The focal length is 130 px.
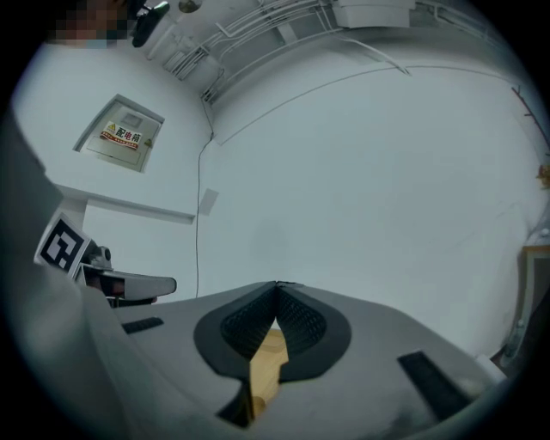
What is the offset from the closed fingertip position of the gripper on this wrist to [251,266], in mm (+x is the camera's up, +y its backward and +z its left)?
(-209, -563, 119)

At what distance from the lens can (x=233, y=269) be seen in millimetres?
723

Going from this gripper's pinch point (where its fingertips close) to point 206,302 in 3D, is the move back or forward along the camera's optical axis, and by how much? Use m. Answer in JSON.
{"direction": "back", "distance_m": 0.047}

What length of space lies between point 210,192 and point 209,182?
8.5cm

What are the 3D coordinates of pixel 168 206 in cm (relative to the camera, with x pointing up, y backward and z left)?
(7.1, -65.1, 64.3)

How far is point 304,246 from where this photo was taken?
56.0 cm

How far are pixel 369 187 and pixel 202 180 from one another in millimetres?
1031

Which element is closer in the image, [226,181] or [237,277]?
[237,277]

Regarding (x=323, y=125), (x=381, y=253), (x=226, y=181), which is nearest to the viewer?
(x=381, y=253)

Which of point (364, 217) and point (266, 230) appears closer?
point (364, 217)

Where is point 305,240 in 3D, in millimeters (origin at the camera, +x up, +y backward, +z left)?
(-97, -562, -137)

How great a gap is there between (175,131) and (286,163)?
0.948 m

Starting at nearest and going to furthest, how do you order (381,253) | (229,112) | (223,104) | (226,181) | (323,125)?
(381,253), (323,125), (226,181), (229,112), (223,104)

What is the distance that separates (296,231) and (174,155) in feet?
3.211

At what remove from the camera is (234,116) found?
1.003 metres

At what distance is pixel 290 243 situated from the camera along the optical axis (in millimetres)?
592

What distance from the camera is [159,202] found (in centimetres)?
60.9

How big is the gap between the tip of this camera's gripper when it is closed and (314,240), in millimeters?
475

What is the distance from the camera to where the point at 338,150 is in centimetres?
54.7

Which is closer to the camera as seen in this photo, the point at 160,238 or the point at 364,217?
the point at 364,217

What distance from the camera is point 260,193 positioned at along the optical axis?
0.716 meters

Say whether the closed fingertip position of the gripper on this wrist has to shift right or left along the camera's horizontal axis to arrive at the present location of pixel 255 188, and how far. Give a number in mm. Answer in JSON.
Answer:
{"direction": "left", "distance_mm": 104}

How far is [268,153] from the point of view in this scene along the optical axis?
2.425 feet

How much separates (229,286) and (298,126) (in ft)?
3.467

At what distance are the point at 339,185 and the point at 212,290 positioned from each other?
0.999 metres

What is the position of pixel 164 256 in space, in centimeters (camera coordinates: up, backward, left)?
(-22.6, -61.6, 65.3)

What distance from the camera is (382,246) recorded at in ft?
1.340
